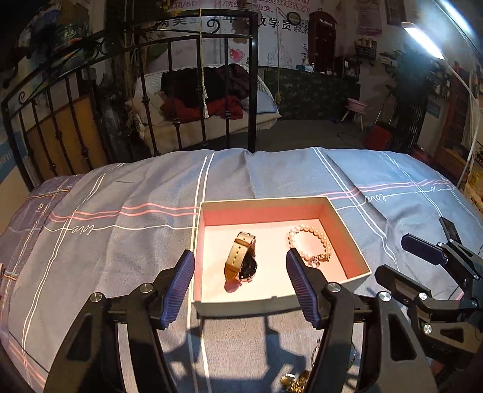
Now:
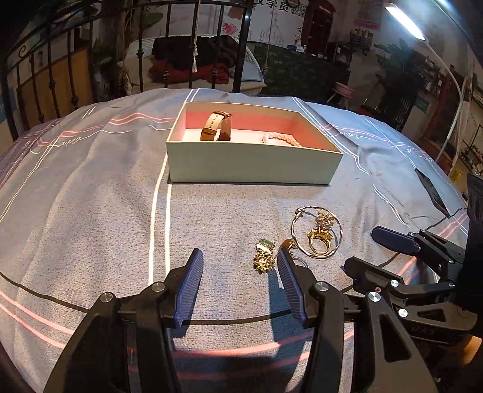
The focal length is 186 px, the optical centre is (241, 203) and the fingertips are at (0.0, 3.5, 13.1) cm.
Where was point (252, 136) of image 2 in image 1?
[278, 231]
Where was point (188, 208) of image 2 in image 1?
[222, 350]
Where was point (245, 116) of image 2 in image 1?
[269, 210]
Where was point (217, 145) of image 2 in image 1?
[243, 303]
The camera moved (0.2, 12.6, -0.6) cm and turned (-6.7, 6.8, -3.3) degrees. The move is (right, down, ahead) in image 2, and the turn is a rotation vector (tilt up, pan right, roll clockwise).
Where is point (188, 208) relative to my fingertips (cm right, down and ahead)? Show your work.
Same point in image 1: (222, 350)
Lens distortion: too large to triangulate
Depth: about 16.6 cm
Right of the camera = (x - centre x) * depth / focal length = (188 - 241) * 16.6 / 186 = -4.7 cm
Down from the camera = (y - centre y) * depth / focal length = (208 - 203) * 16.6 / 186 = 0.4 cm
From the fingertips = (right, down, depth) - fingertips = (-4.7, 0.4, 16.6) - (0.0, 3.5, 13.1) = (-4.7, -3.1, 3.5) cm
Between the fingers? no
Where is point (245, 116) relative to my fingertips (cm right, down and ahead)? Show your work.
Same point in image 1: (269, 210)
Lens distortion: too large to triangulate
Depth: about 29.0 cm
Right of the camera: about 0.7 cm
Down from the camera: about -14.7 cm
From the fingertips = (right, down, depth) - fingertips = (0.7, -14.7, 29.0) - (0.0, 3.5, 13.1) = (0.7, -18.2, 15.9) cm
Between the fingers? no
